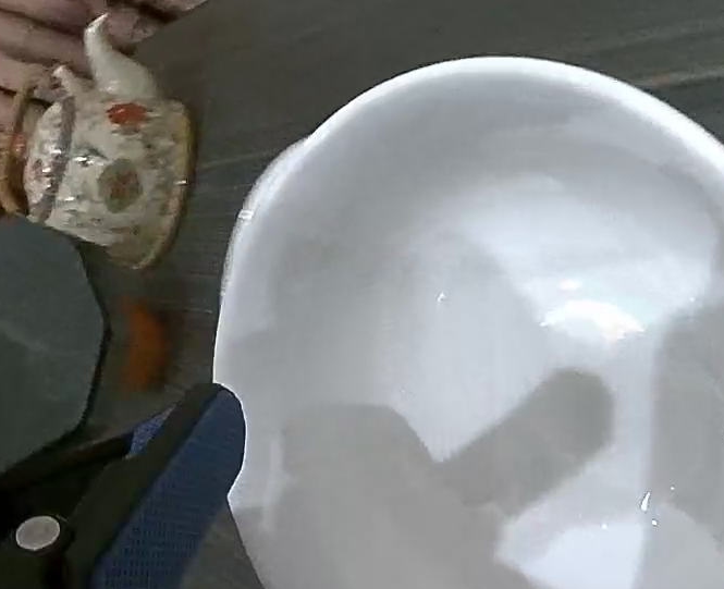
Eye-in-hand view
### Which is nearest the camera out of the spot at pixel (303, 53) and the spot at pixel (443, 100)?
the spot at pixel (443, 100)

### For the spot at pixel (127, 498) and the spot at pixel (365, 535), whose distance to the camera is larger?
The spot at pixel (365, 535) is the farther one.

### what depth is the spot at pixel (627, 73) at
About 9.0 inches from the camera.

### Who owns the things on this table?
Can't tell from the photo.

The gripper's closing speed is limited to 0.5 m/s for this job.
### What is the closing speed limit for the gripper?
The gripper's closing speed limit is 0.5 m/s.

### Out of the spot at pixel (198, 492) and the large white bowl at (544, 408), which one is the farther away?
the large white bowl at (544, 408)

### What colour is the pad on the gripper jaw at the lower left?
The pad on the gripper jaw is blue.

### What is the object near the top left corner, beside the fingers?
A small decorated teapot.

